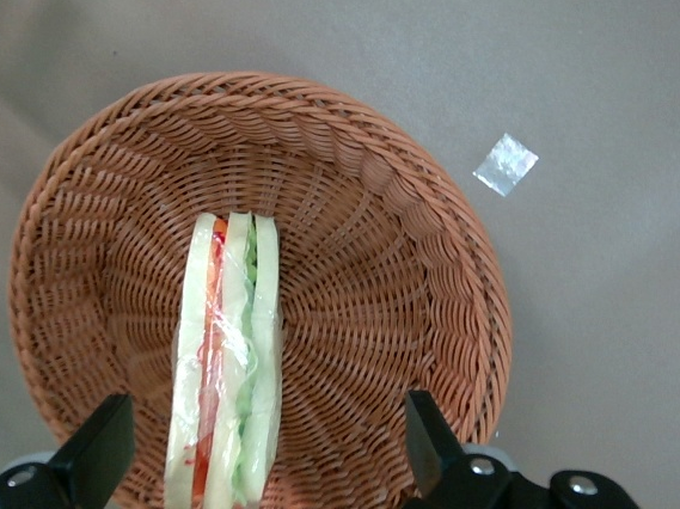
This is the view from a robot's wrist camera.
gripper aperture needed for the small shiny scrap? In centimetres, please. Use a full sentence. The physical width of the small shiny scrap comes out to 2.4 cm.
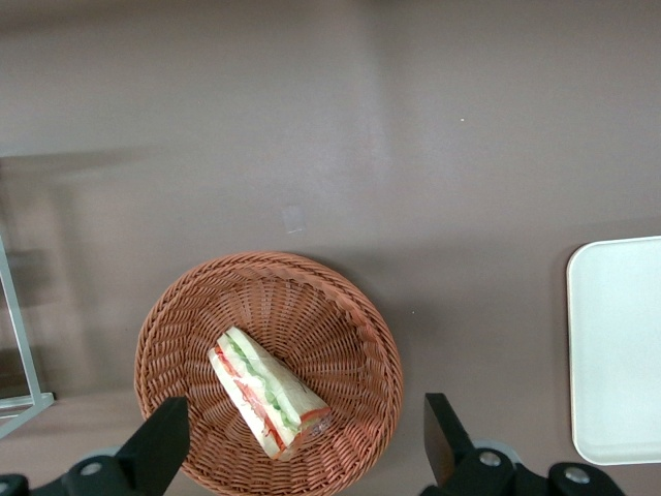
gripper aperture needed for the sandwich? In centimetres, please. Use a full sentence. The physical width of the sandwich comes out to 6.3 cm.
